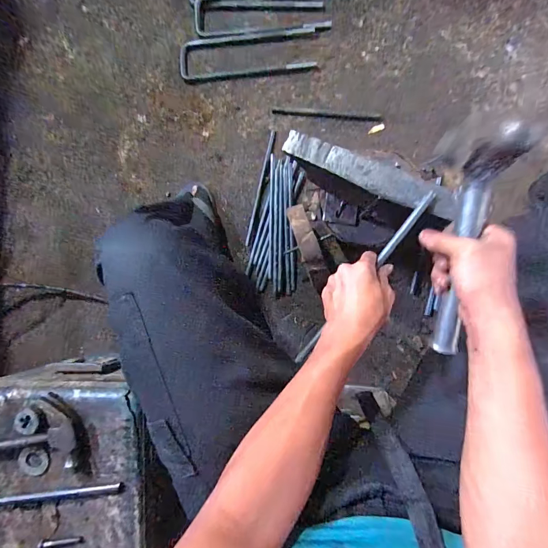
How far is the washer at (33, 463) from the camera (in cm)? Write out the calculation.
Opposite edges: (17, 461), (50, 461)
True span ~ 4.8 cm
Apparent span = 50 - 17 = 33 px
Focal length ~ 340 px
Distance = focal length * true span / apparent span = 340 * 4.8 / 33 = 49.5 cm
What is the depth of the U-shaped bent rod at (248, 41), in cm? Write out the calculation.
Opposite edges: (180, 49), (315, 35)
True span ~ 36.2 cm
Apparent span = sqrt((315 - 180)**2 + (49 - 35)**2) = 136 px
Distance = focal length * true span / apparent span = 340 * 36.2 / 136 = 90.5 cm
